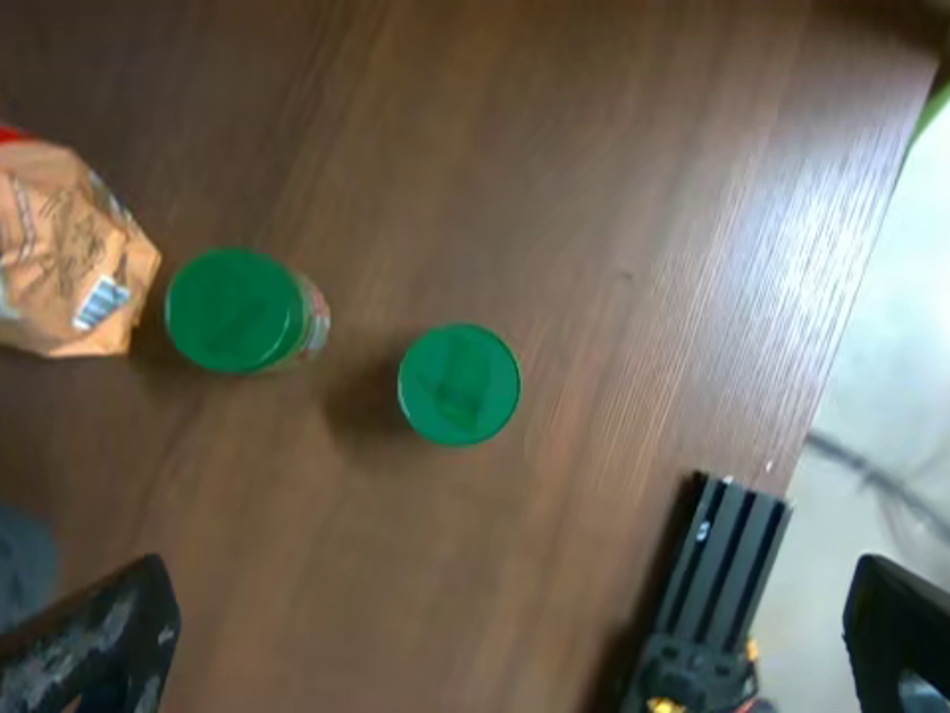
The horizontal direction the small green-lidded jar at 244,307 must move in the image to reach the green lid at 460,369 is right.
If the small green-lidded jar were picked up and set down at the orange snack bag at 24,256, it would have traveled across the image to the left.
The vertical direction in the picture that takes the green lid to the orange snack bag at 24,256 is up.
